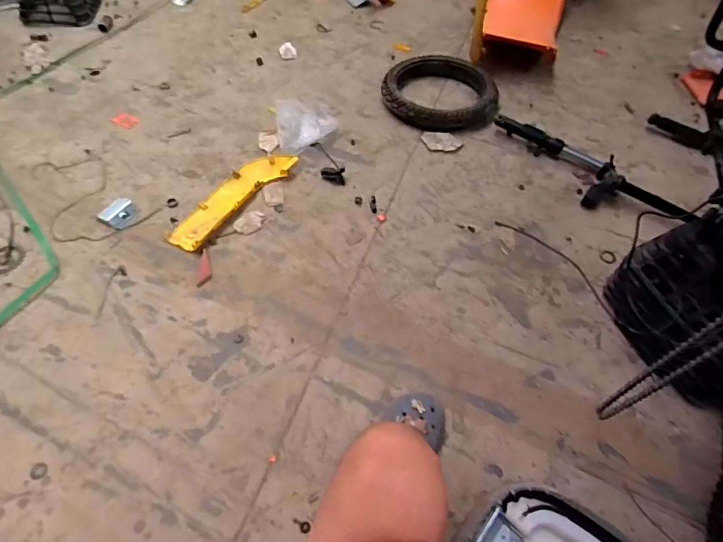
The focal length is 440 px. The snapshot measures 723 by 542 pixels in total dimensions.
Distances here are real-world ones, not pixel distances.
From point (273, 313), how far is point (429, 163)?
668 mm

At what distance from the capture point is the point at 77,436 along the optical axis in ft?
2.66

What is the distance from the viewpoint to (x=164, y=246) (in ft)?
3.54

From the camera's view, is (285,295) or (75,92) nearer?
(285,295)

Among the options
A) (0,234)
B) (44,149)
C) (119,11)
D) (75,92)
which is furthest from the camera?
(119,11)

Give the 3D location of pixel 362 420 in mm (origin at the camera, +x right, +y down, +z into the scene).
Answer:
(3, 291, 847)

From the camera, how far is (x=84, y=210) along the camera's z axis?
114.8cm

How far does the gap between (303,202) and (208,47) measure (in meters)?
0.88

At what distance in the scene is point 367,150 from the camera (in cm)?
129.3

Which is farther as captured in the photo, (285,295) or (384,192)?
(384,192)

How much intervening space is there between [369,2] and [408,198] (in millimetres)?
1144

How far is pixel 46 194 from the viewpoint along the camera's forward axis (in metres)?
1.16

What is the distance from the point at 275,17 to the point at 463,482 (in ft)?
5.93

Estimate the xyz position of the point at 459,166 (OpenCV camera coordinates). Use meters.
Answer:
(0.293, -0.311, 1.301)

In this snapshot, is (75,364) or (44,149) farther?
(44,149)

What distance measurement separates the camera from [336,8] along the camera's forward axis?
6.012 ft

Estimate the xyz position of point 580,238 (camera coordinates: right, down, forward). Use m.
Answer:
(0.579, -0.085, 1.157)

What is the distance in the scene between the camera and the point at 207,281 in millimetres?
1025

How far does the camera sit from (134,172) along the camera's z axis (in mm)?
1235

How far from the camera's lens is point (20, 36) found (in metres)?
1.61

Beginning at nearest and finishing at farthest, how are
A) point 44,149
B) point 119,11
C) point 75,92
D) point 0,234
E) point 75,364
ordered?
point 75,364
point 0,234
point 44,149
point 75,92
point 119,11

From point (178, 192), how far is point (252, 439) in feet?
2.34

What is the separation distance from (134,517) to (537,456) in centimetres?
72.4
